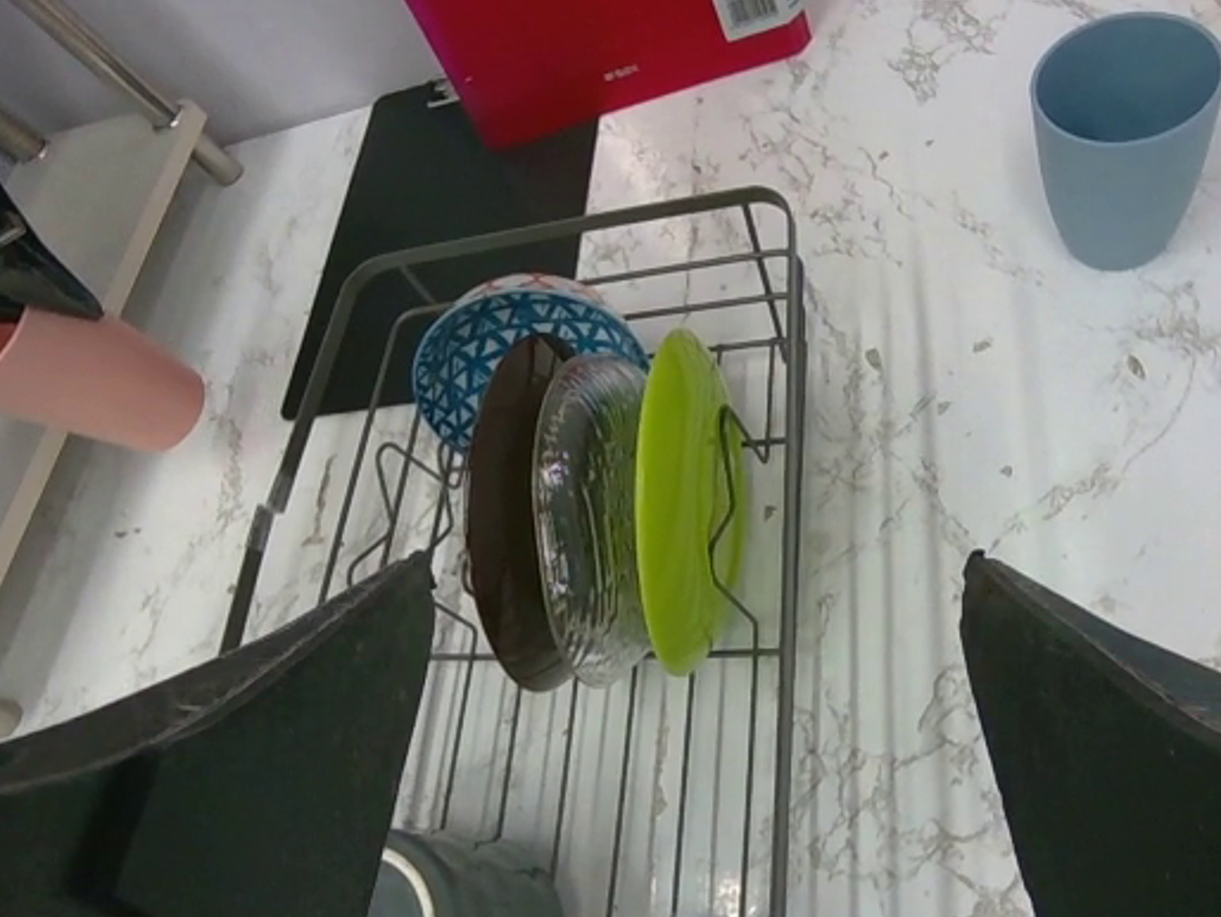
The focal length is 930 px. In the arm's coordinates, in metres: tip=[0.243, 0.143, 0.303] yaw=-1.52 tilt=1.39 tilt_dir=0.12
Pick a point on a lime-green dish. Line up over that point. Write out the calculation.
Lime-green dish: at (680, 473)
Spot straight below the gripper: (944, 818)
Gap right in the image ≈ -0.066 m
Gap up in the image ≈ 0.112 m
Image right, in the arm's axes = (cos(yaw), sin(yaw)) = (cos(-1.52), sin(-1.52)) = (0.051, -0.999)
Image up, in the arm's axes = (-sin(yaw), cos(yaw)) = (0.999, 0.051)
Move = gap right × image right + gap up × image up = -0.066 × (0.051, -0.999) + 0.112 × (0.999, 0.051) = (0.109, 0.072) m
New position = tip + move = (0.243, 0.143) + (0.109, 0.072) = (0.352, 0.215) m
Length of the move = √(0.109² + 0.072²) = 0.131 m
Lined up before moving (within 0.02 m)? 0.131 ≥ 0.02, so no
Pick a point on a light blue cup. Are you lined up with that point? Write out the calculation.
Light blue cup: at (1129, 84)
Spot straight below the gripper: (944, 818)
Gap right in the image ≈ 0.136 m
Gap up in the image ≈ 0.305 m
Image right, in the arm's axes = (cos(yaw), sin(yaw)) = (cos(-1.52), sin(-1.52)) = (0.051, -0.999)
Image up, in the arm's axes = (-sin(yaw), cos(yaw)) = (0.999, 0.051)
Move = gap right × image right + gap up × image up = 0.136 × (0.051, -0.999) + 0.305 × (0.999, 0.051) = (0.312, -0.120) m
New position = tip + move = (0.243, 0.143) + (0.312, -0.120) = (0.555, 0.023) m
Length of the move = √(0.312² + (-0.120)²) = 0.334 m
Lined up (within 0.02 m)? 0.334 ≥ 0.02, so no
